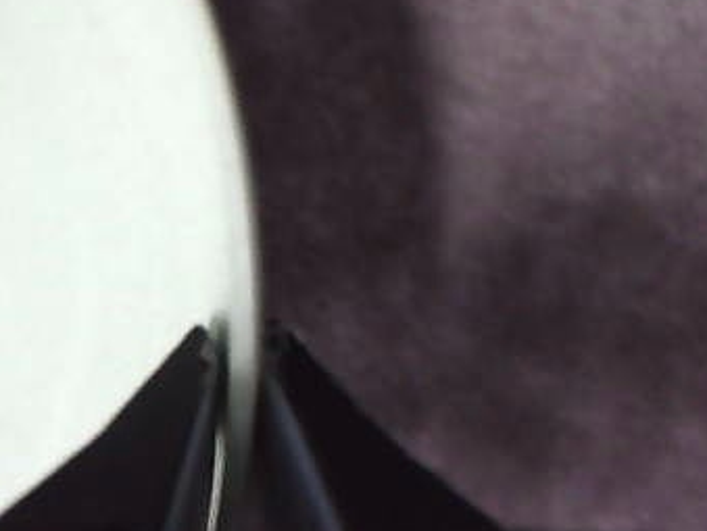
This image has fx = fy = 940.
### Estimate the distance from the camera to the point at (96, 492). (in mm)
86 millimeters

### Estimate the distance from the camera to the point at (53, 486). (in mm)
87 millimeters

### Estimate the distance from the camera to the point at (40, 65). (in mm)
149 millimeters

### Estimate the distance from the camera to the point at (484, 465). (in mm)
131 millimeters

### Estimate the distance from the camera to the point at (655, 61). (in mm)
122 millimeters

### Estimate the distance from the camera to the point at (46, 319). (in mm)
152 millimeters

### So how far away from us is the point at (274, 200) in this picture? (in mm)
140 millimeters

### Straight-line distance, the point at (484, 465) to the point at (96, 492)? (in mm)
61 millimeters

